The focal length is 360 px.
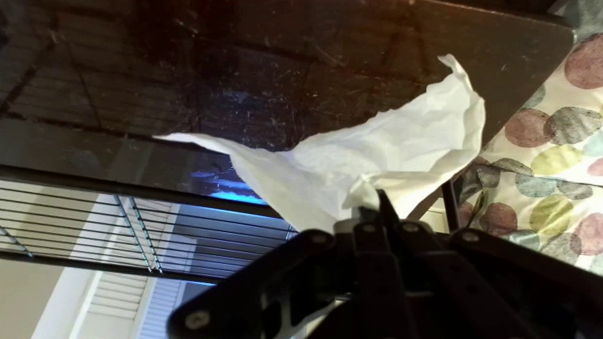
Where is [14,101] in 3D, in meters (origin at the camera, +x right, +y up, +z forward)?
(-0.412, 0.098, 0.524)

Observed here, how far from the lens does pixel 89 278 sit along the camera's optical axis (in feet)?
4.878

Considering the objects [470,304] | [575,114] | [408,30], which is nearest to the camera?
[470,304]

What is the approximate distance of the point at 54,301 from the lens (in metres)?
1.179

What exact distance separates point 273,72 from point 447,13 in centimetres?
20.0

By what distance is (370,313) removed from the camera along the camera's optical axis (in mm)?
78

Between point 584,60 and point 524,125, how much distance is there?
0.199 meters

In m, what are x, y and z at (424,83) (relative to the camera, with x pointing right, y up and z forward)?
(0.146, 0.103, 0.428)

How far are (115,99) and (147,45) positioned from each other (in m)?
0.122

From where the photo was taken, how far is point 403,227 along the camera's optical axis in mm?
128

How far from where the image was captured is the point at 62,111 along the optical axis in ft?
1.749

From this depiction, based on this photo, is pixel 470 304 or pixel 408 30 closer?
pixel 470 304

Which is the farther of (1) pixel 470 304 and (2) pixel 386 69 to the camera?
(2) pixel 386 69

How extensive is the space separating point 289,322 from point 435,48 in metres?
0.361

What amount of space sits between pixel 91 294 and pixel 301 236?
65.54 inches

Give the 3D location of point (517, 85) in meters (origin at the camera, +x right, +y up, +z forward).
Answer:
(0.252, 0.098, 0.417)

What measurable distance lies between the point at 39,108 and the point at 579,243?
51.63 inches

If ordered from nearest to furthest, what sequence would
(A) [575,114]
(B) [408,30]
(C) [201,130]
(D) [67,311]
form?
(B) [408,30]
(C) [201,130]
(A) [575,114]
(D) [67,311]

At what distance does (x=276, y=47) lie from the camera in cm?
40.7

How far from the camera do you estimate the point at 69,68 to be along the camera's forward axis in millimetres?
462

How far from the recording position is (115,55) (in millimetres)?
437

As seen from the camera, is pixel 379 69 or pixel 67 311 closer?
pixel 379 69

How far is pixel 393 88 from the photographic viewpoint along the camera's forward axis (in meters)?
0.439
